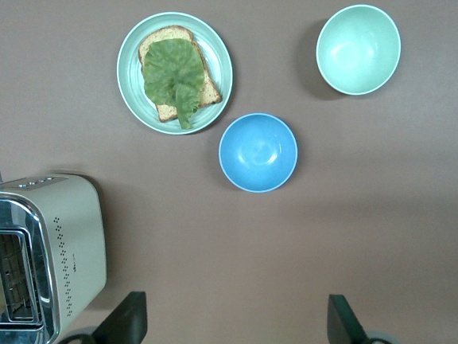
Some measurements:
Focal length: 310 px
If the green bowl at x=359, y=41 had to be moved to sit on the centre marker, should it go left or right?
left
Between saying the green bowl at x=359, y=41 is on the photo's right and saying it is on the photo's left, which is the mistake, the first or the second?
the second
